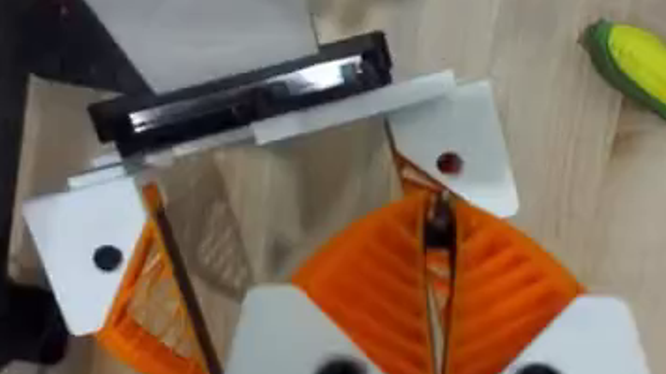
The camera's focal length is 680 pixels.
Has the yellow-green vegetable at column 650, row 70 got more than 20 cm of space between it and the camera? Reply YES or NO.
YES

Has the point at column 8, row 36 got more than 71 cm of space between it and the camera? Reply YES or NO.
YES

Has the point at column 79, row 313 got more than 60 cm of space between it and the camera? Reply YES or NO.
NO

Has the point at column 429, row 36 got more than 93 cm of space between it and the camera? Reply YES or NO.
NO

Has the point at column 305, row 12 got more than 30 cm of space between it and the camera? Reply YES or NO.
NO

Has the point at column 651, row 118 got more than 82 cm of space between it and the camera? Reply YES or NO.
NO

